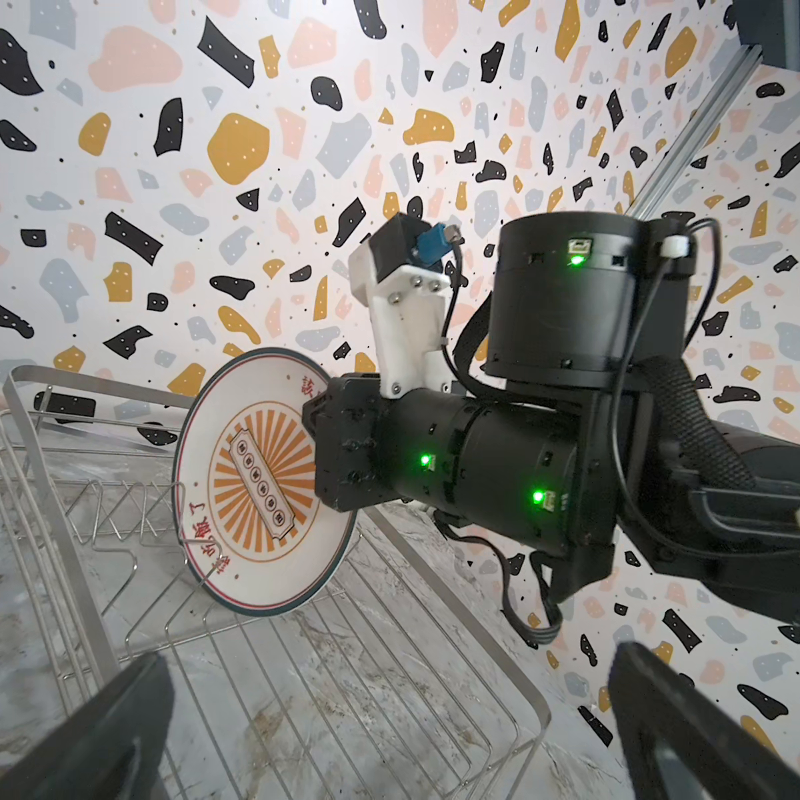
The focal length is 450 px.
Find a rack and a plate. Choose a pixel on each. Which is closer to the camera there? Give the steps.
Rack: pixel (364, 695), depth ≈ 42.6 cm
Plate: pixel (244, 498), depth ≈ 34.5 cm
Compare the depths: 34.5 < 42.6
Closer: plate
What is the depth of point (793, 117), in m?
0.728
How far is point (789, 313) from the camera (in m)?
0.677
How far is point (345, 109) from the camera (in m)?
0.496
